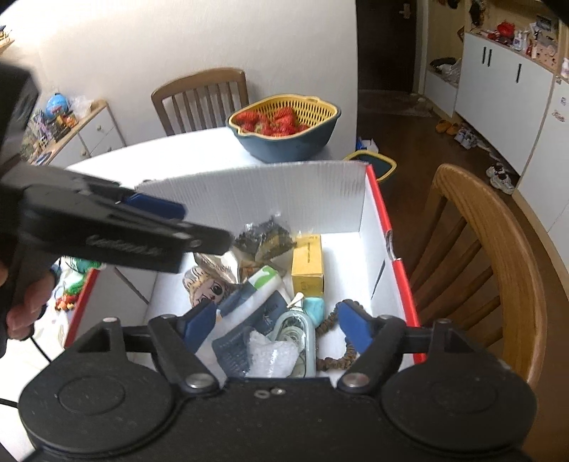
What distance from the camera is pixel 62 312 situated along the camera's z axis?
0.999 feet

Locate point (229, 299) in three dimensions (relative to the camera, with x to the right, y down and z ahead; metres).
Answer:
(-0.046, 0.052, 0.237)

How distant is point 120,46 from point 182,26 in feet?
1.096

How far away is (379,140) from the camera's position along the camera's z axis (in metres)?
1.846

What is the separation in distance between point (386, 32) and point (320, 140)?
2.648m

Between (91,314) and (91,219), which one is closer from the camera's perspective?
(91,219)

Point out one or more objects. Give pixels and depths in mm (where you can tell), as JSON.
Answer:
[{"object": "clear pouch", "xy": [297, 338]}, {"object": "black packet", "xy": [265, 236], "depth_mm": 269}, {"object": "yellow carton", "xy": [308, 265], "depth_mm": 259}, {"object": "bead bracelet", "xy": [334, 339]}]

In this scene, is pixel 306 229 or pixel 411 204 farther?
pixel 411 204

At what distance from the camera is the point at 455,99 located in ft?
5.682

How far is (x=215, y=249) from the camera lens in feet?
0.528

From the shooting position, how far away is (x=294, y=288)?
0.260 meters

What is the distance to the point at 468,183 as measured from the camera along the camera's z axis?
352mm

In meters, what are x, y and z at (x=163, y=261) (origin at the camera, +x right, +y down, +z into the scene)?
(-0.055, 0.009, 0.117)

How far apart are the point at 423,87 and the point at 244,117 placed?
2.815m

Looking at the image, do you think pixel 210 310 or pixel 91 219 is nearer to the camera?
pixel 91 219

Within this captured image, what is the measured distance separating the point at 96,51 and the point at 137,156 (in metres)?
0.955

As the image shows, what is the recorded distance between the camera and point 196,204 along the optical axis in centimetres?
30.8

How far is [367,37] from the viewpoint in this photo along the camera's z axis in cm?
194.4
